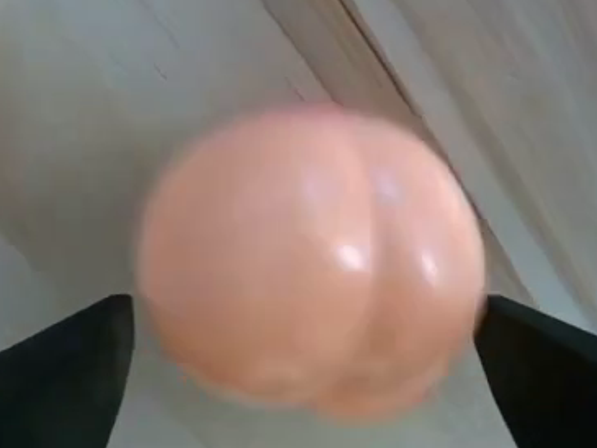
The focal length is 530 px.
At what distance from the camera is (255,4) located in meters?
0.098

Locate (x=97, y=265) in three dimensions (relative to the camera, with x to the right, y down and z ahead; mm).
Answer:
(-46, 9, 117)

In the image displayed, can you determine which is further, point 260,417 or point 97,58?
point 260,417

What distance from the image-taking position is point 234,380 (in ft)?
0.301

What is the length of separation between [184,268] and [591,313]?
0.093 m

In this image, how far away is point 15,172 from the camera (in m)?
0.109

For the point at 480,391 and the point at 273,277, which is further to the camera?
the point at 480,391

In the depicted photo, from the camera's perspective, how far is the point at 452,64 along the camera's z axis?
0.103m

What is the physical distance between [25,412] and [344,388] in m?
0.055

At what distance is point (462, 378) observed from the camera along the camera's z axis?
0.129 m

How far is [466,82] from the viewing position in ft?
0.342

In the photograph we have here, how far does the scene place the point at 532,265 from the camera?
0.119 metres

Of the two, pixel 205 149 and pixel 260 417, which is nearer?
pixel 205 149

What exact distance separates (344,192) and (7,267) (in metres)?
0.081

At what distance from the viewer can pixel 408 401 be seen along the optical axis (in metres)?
0.104

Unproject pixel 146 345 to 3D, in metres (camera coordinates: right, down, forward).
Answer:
(-0.037, 0.029, 0.126)

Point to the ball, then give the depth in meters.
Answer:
(170, 285), 0.090 meters
